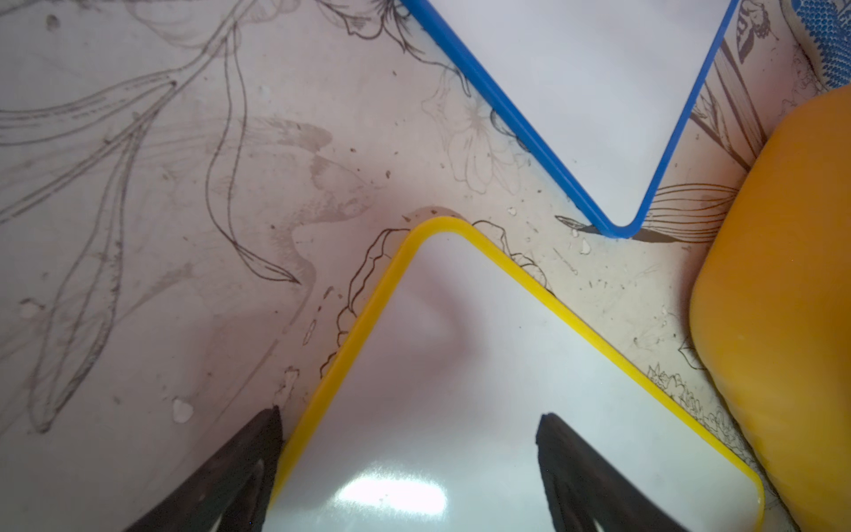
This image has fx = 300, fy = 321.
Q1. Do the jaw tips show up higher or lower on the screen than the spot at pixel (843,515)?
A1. Higher.

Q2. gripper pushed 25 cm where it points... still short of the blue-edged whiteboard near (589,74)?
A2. No.

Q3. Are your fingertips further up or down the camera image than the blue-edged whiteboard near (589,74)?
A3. Down.

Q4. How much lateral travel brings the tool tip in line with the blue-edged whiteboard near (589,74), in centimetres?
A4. 8.9 to the right

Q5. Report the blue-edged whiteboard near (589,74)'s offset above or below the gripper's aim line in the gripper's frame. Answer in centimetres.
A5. 9.8 up

